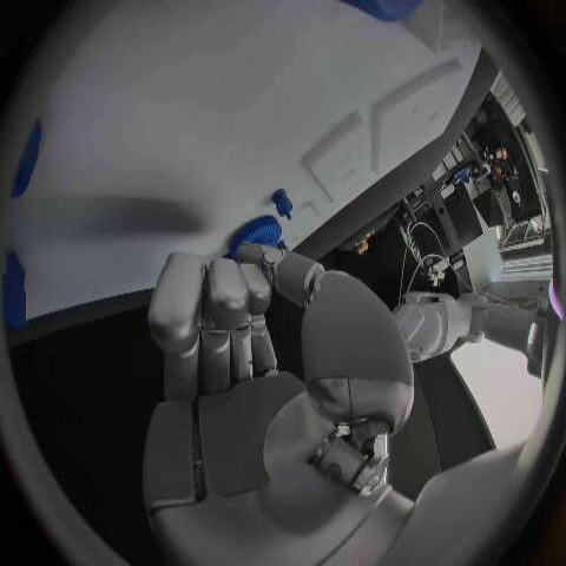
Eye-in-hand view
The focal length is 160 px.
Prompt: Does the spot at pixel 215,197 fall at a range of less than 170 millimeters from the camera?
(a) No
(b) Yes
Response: (b) Yes

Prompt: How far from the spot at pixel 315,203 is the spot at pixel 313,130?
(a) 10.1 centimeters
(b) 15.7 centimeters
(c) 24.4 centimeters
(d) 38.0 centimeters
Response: (a) 10.1 centimeters

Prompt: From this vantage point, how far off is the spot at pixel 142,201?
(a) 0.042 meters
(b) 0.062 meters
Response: (b) 0.062 meters

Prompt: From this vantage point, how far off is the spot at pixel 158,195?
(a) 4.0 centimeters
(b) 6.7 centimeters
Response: (b) 6.7 centimeters

